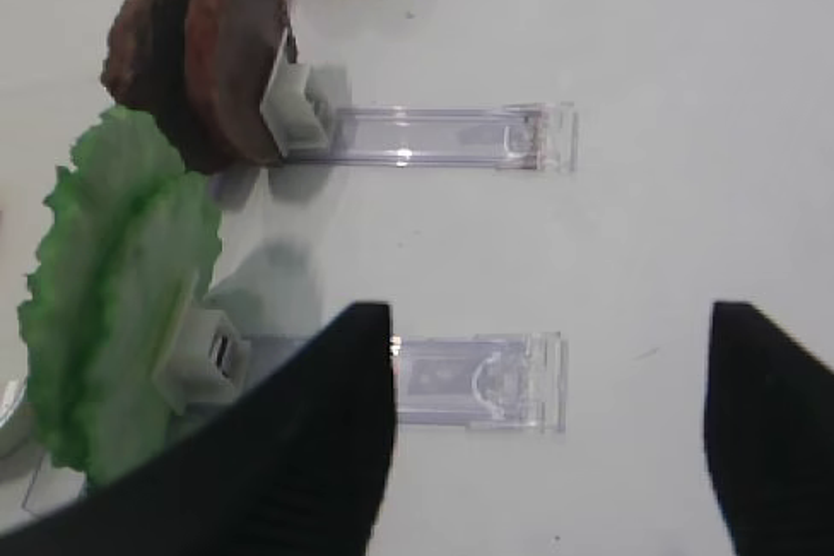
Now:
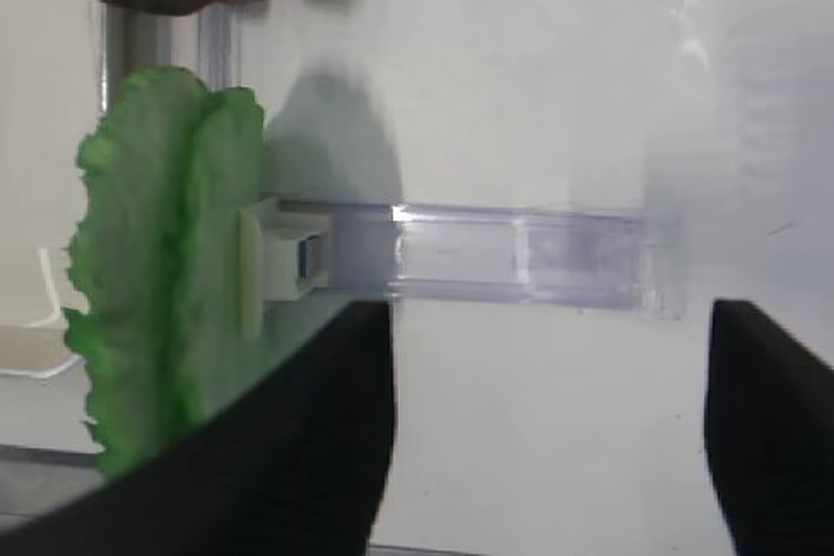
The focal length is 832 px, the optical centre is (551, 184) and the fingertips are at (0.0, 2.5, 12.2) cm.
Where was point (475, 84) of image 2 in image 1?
[397, 252]
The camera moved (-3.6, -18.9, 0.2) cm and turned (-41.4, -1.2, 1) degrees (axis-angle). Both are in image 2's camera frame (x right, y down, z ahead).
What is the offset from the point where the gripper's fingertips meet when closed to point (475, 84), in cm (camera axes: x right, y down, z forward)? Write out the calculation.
Same point in image 1: (397, 252)
Lens distortion: small
Corrected for the turn = (397, 252) rotated by (41.4, 1.2, -1) degrees = (376, -432)
Disparity in y = -432 - 84 = -516 px
Pixels from centre = -432 - 184 = -616 px
Depth = (focal length · move down - pixels from centre · move ahead) / disparity = (832 · (-18.9) - (-616) · 0.2) / (-516) = (-15724.8 - (-123.2)) / (-516) = -15601.6 / (-516) = 30.2 cm
Right of the camera = (x - centre x) · depth / focal length = (475 - 551) · 30.2 / 832 = -2.8 cm
Down from the camera = (y - centre y) · depth / focal length = (84 - 184) · 30.2 / 832 = -3.6 cm
Offset = (right, down, depth) - fingertips = (-2.8, -3.6, 30.2) - (0.0, 2.5, 12.2) = (-2.8, -6.1, 18.0) cm
Between the fingers? no
